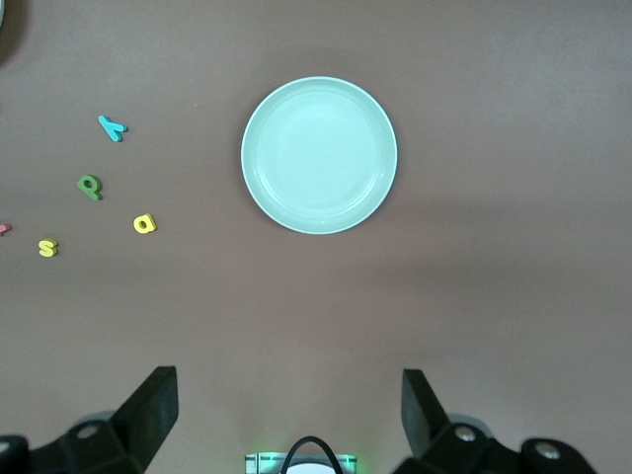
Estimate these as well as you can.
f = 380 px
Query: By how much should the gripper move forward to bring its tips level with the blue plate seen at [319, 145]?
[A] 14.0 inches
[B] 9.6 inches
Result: A
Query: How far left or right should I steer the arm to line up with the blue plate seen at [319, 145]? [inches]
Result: 0.6 inches to the right
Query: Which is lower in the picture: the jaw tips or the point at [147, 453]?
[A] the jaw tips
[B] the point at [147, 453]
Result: B
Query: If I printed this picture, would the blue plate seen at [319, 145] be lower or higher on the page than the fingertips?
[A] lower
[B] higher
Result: B
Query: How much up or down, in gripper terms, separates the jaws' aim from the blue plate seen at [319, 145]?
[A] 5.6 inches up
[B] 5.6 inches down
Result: A
